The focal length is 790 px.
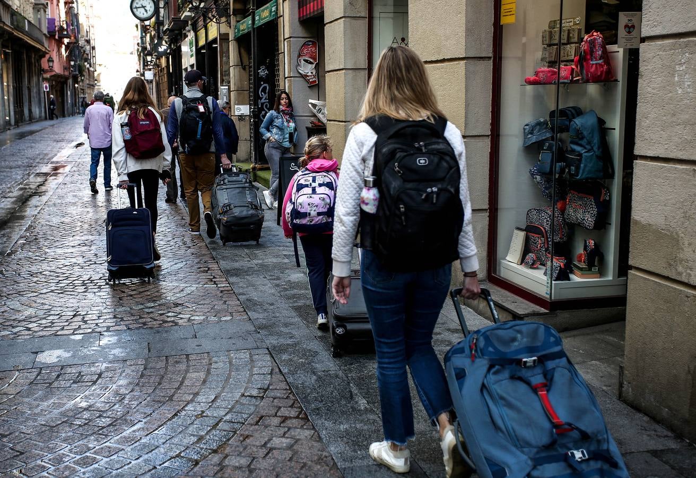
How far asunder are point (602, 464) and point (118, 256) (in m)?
5.61

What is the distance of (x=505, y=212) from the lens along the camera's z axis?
6.57 metres

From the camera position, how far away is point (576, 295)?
5797mm

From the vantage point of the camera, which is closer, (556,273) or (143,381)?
(143,381)

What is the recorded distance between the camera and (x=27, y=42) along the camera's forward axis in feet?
171

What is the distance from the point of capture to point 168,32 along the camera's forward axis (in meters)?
34.4

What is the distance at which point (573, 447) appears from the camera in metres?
2.81

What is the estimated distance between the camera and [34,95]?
6034cm

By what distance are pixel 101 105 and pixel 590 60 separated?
11.1 m

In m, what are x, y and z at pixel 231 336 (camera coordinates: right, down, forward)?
(-0.85, 0.72, 5.76)

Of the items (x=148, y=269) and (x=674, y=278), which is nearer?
(x=674, y=278)

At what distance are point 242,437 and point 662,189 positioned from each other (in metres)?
2.46

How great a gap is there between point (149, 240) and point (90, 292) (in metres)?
0.76

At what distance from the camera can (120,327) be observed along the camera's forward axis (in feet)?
19.9

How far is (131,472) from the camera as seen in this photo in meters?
3.66

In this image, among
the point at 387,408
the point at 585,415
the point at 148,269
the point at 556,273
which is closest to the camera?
the point at 585,415

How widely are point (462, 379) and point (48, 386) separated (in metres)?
2.90

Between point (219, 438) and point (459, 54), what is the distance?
12.7 ft

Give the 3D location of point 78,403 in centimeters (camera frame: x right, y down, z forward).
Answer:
(-156, 95, 454)

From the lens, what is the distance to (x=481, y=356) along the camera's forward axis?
9.78 feet

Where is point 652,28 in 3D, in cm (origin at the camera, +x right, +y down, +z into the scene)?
(153, -106, 396)

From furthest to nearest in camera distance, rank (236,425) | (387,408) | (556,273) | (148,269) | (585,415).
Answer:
1. (148,269)
2. (556,273)
3. (236,425)
4. (387,408)
5. (585,415)

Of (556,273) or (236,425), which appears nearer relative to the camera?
(236,425)
